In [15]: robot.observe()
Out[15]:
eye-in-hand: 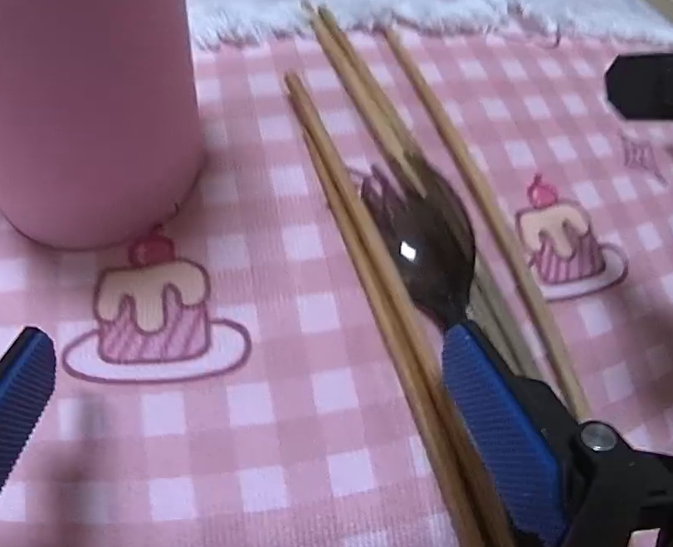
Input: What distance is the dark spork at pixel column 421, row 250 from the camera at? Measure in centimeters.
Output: 16.1
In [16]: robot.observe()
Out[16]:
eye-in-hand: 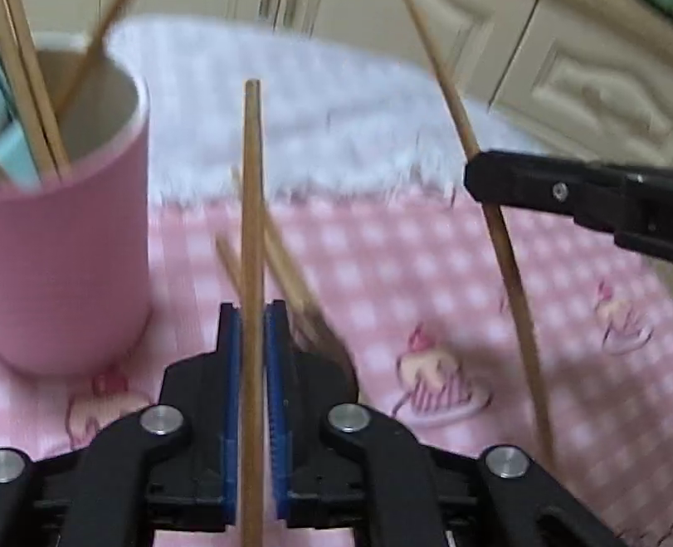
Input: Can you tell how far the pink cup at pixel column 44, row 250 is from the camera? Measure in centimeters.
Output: 12.7
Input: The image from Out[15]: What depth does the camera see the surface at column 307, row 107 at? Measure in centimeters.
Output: 18.6
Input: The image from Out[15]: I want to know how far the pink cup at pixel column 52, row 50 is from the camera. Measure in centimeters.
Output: 8.5
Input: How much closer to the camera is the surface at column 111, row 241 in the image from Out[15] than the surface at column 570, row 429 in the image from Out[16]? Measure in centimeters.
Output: 9.0
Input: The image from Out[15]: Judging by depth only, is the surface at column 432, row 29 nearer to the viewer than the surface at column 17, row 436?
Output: no
